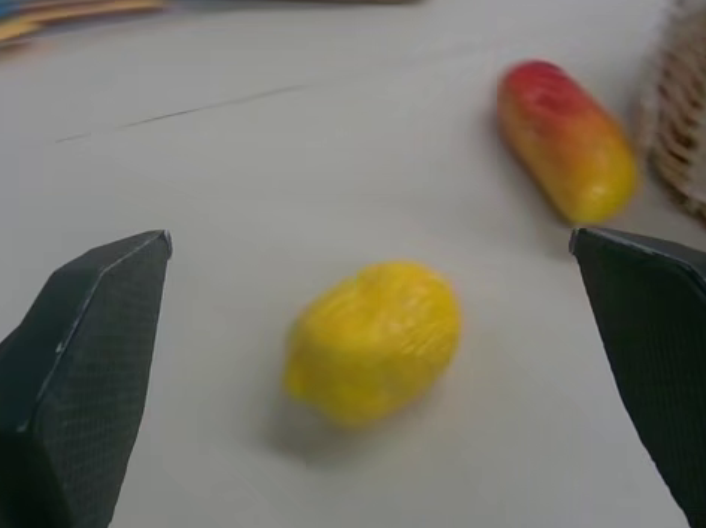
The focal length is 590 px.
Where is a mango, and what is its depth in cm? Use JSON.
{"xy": [563, 136], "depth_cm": 28.4}
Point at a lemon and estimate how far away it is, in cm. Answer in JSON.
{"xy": [373, 342], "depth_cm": 20.3}
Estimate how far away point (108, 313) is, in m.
0.073
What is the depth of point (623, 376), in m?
0.085
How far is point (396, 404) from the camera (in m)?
0.207
